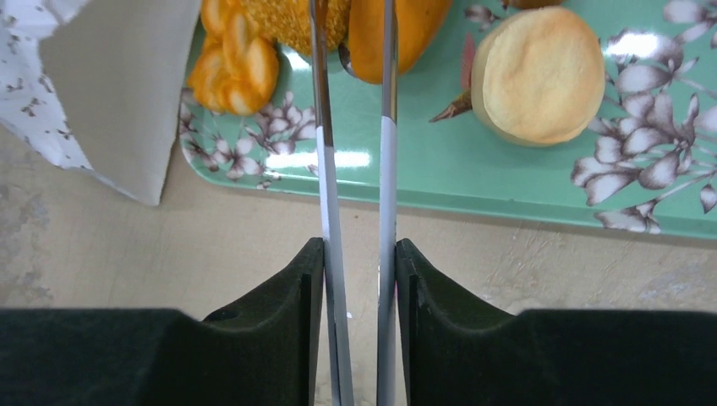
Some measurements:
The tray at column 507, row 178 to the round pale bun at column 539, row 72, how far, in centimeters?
7.9 cm

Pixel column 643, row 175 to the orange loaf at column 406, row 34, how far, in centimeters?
18.2 cm

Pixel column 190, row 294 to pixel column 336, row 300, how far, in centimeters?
25.7 cm

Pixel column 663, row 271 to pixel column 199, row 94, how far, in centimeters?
36.4 cm

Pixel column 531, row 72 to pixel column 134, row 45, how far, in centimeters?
26.9 cm

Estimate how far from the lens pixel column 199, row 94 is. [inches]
11.5 in

